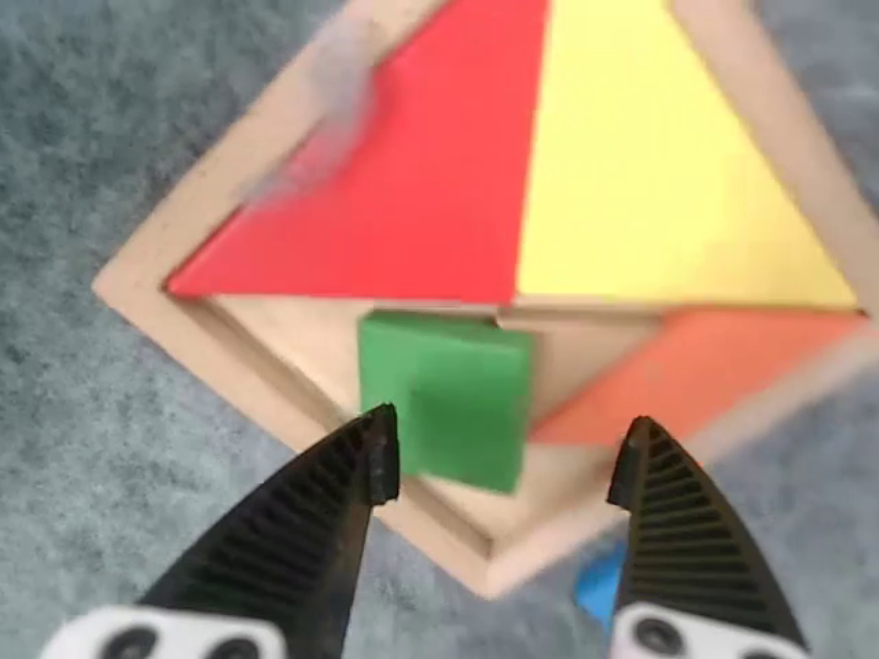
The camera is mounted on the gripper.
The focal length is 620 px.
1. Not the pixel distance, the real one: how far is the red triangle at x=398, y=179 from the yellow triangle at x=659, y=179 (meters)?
Around 0.047 m, point to point.
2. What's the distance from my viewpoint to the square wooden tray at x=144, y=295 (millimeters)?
124 mm, roughly.
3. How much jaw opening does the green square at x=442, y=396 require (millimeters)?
The green square at x=442, y=396: about 36 mm.
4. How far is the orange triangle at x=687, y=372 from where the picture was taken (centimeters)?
13.1 cm.
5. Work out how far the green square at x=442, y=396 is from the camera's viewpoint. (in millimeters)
I'd say 128 mm.
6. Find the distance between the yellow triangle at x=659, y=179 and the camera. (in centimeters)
Around 11.3 cm.
